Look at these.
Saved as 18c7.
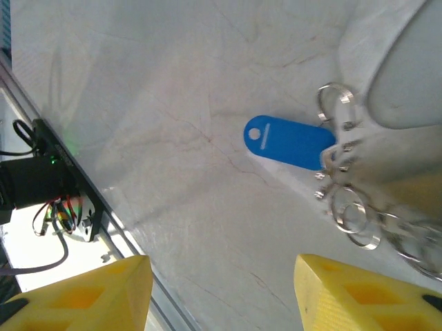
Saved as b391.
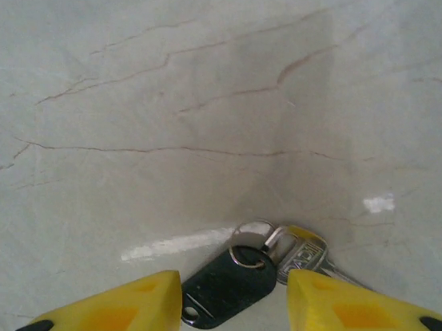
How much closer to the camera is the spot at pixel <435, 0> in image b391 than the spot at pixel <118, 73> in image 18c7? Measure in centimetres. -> 16.6
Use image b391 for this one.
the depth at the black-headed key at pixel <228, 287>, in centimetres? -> 10.9
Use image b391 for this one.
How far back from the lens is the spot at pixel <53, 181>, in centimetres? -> 11.7
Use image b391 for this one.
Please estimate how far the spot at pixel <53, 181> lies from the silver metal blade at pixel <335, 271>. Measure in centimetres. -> 10.7
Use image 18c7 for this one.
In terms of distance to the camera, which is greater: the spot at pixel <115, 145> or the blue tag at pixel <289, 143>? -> spot at pixel <115, 145>
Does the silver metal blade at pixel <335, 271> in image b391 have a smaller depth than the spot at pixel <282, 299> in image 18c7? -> yep
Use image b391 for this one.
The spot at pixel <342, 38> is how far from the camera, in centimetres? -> 8.6
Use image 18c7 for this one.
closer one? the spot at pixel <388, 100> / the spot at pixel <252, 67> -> spot at pixel <388, 100>
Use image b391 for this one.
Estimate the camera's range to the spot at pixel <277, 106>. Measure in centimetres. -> 9.5
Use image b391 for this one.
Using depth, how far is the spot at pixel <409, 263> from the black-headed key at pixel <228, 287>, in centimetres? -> 6.2
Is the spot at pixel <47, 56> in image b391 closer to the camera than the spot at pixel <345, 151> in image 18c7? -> yep
